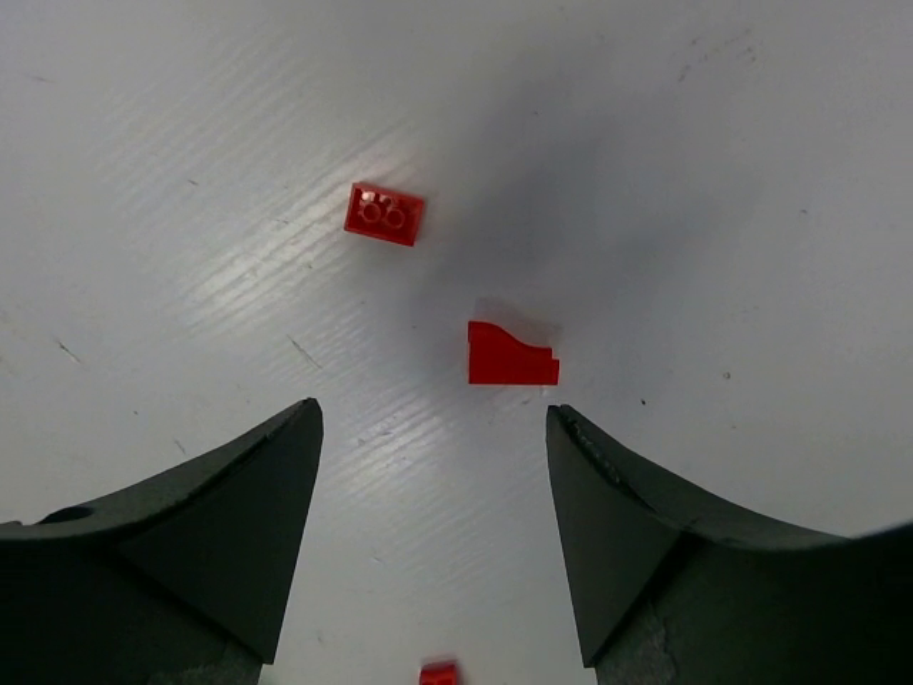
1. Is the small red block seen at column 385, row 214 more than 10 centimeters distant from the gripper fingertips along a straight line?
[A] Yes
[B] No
[B] No
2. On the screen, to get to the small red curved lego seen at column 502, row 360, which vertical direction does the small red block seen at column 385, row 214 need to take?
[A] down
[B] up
[A] down
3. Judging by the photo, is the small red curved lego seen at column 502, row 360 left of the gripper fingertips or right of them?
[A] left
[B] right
[B] right
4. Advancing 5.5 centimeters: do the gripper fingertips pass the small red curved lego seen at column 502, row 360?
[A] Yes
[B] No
[A] Yes
